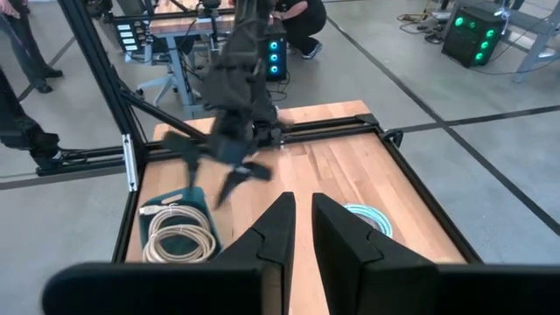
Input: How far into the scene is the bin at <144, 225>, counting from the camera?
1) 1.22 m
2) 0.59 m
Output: 2)
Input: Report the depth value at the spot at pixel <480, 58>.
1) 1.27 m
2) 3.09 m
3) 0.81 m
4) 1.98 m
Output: 2)
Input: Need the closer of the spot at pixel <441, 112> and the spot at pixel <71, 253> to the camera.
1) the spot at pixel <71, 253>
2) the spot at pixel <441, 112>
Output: 1)
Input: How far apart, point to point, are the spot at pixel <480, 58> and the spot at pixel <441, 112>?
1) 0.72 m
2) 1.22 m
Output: 2)
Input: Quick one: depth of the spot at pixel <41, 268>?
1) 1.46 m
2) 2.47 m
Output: 1)
